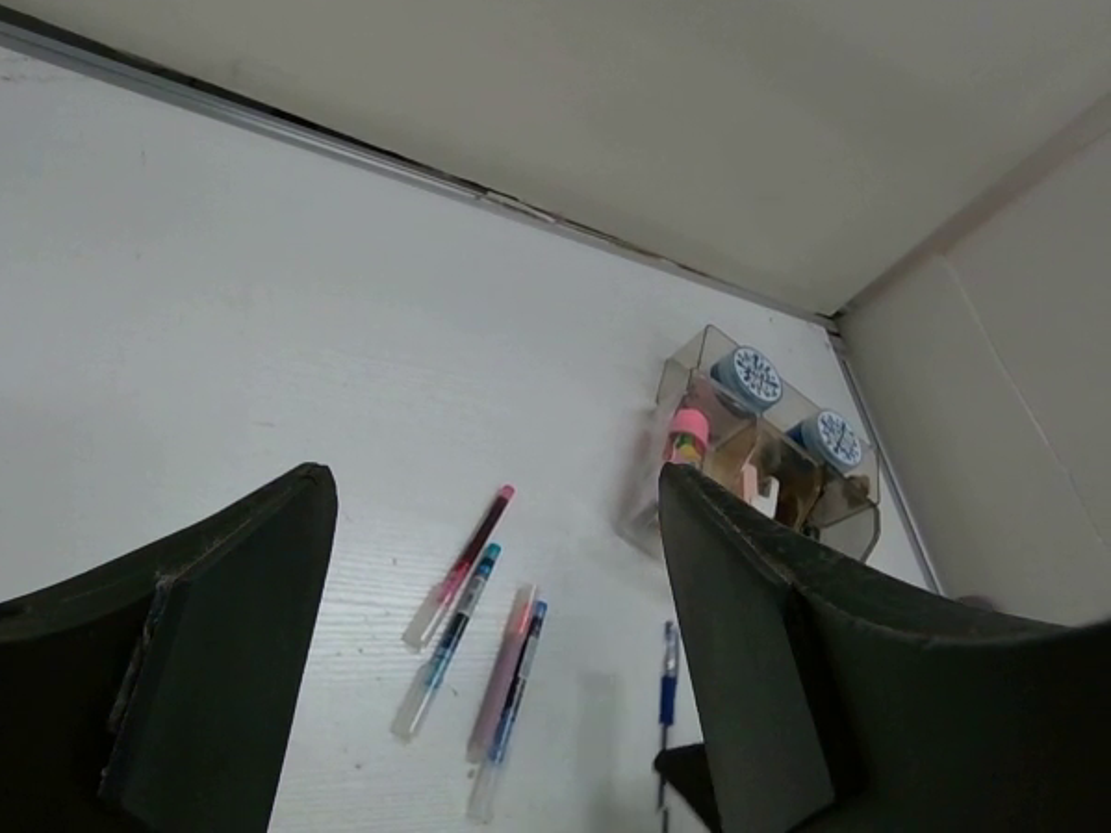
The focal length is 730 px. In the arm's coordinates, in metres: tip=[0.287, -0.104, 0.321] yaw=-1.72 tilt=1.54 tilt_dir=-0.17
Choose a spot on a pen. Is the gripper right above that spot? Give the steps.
Pen: at (420, 694)
Going straight down, the gripper lands at: (207, 748)
Gap right in the image ≈ 0.114 m
Gap up in the image ≈ 0.041 m
Image right, in the arm's axes = (cos(yaw), sin(yaw)) = (cos(-1.72), sin(-1.72)) = (-0.149, -0.989)
Image up, in the arm's axes = (-sin(yaw), cos(yaw)) = (0.989, -0.149)
Move = gap right × image right + gap up × image up = 0.114 × (-0.149, -0.989) + 0.041 × (0.989, -0.149) = (0.024, -0.119) m
Goal = tip + move = (0.287, -0.104) + (0.024, -0.119) = (0.311, -0.223) m
Distance to move = √(0.024² + (-0.119)²) = 0.121 m
Lined up (within 0.02 m)? 0.121 ≥ 0.02, so no
